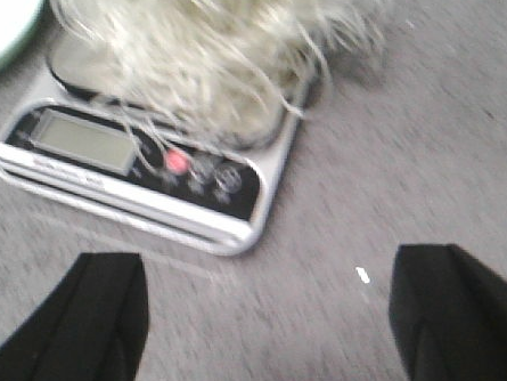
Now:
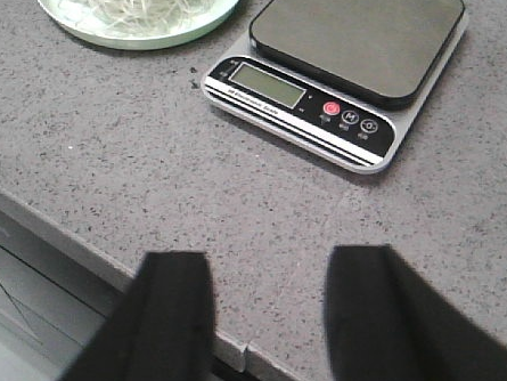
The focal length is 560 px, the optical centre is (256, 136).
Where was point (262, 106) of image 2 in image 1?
[82, 178]
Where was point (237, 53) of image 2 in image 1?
[41, 96]
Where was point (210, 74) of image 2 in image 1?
[5, 140]
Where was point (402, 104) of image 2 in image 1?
[269, 140]
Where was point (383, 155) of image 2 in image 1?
[251, 222]
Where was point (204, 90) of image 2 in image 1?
out of view
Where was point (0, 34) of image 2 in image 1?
out of view
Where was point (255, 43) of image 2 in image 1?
[63, 84]
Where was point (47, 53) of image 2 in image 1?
out of view
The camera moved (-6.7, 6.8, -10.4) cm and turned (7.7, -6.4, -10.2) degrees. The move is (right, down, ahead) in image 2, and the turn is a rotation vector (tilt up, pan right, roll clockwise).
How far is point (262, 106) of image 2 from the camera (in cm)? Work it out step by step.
Same point in image 1: (82, 178)
Lens distortion: small
With the camera's turn undone = (82, 178) rotated by (-7.7, 6.4, 10.2) degrees = (135, 226)
Disparity in x = 135 − 262 = -127 px
Pixels from centre = 135 − 256 = -121 px
Depth = (focal length × move right − pixels from centre × move ahead) ÷ disparity = (560 × (-6.7) − (-121) × (-10.4)) ÷ (-127) = (-3752 − 1258.4) ÷ (-127) = -5010.4 ÷ (-127) = 39.5 cm
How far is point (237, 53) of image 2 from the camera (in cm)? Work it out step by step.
Same point in image 1: (41, 96)
Lens distortion: small
With the camera's turn undone = (41, 96) rotated by (-7.7, 6.4, 10.2) degrees = (114, 141)
Disparity in x = 114 − 237 = -123 px
Pixels from centre = 114 − 256 = -142 px
Depth = (focal length × move right − pixels from centre × move ahead) ÷ disparity = (560 × (-6.7) − (-142) × (-10.4)) ÷ (-123) = (-3752 − 1476.8) ÷ (-123) = -5228.8 ÷ (-123) = 42.5 cm
